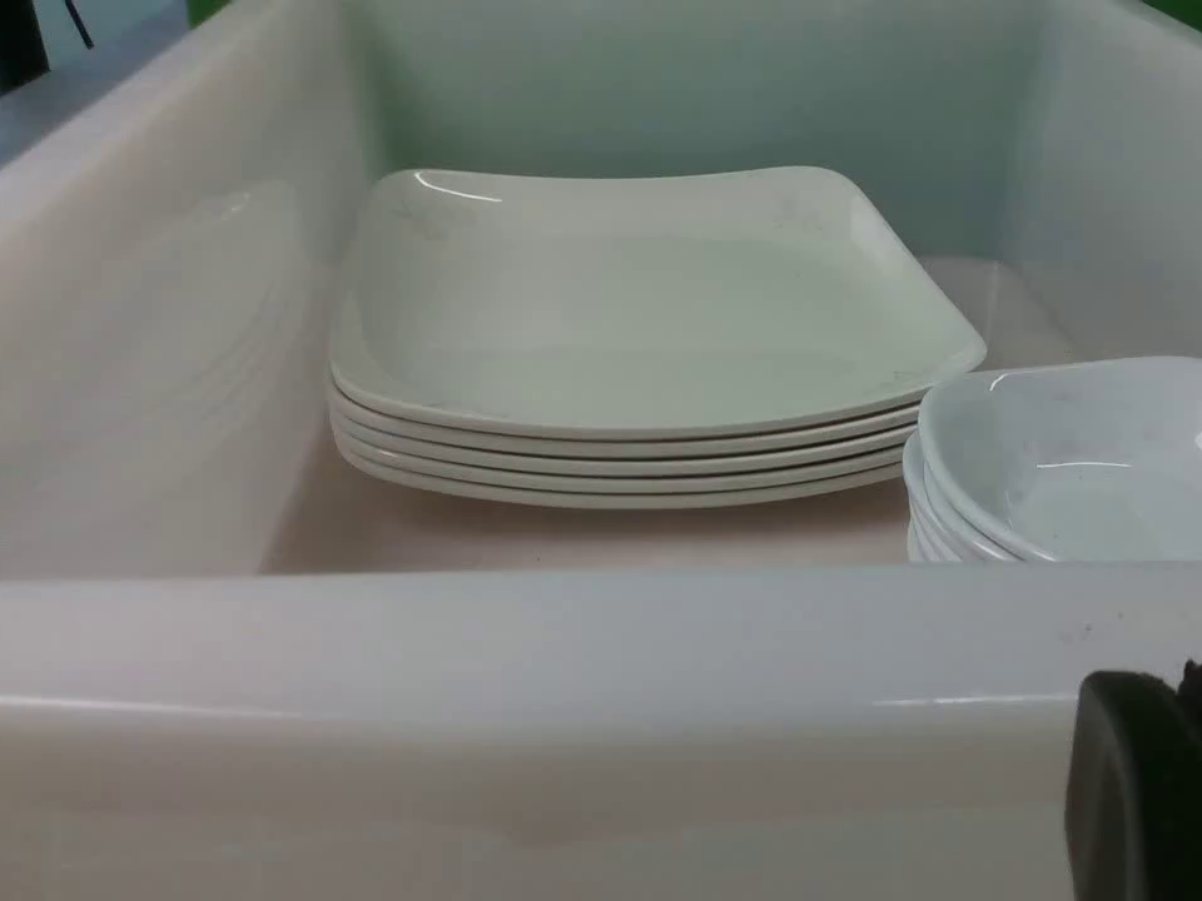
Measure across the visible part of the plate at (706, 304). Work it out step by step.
Real span: about 22.2 cm
Edge pixels: (338, 306), (950, 302)
Apparent span = sqrt((950 - 338)^2 + (306 - 302)^2) = 612 px
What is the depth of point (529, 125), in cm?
53.6
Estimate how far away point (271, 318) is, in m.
0.367
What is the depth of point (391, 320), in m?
0.418
